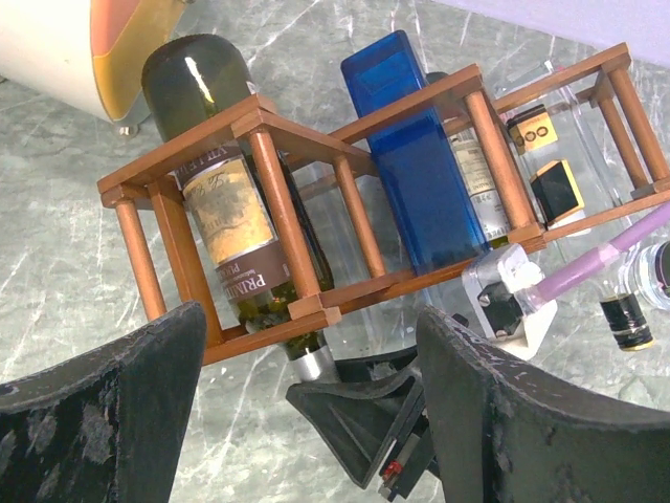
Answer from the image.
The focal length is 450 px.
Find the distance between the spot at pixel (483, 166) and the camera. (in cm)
44
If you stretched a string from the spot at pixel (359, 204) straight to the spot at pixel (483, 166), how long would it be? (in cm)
17
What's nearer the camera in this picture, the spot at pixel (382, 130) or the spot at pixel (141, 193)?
spot at pixel (141, 193)
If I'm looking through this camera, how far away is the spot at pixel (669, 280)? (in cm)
59
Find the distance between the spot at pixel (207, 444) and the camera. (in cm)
41
